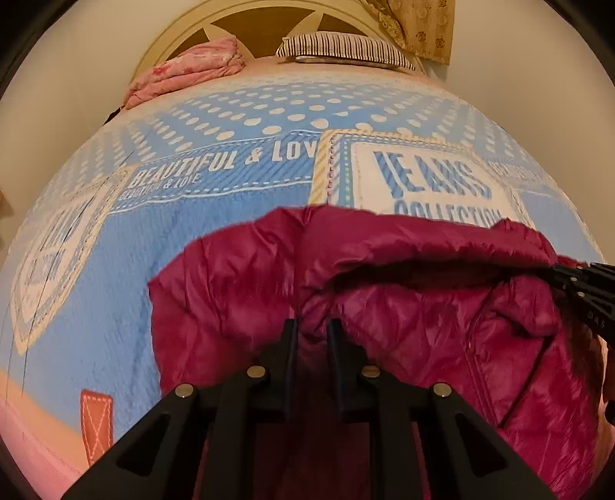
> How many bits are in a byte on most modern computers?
Eight
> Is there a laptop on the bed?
No, there isn't.
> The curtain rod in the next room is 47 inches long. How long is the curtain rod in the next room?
47 inches
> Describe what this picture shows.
A dark red jacket lies on a bed with a blue patterned cover, with black gripper parts in front of it and pillows at the far end.
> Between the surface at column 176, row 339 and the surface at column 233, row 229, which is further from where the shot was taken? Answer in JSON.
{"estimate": "surface at column 233, row 229"}
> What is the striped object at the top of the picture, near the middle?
A pillow
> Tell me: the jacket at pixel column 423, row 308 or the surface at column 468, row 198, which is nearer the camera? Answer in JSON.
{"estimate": "jacket at pixel column 423, row 308"}
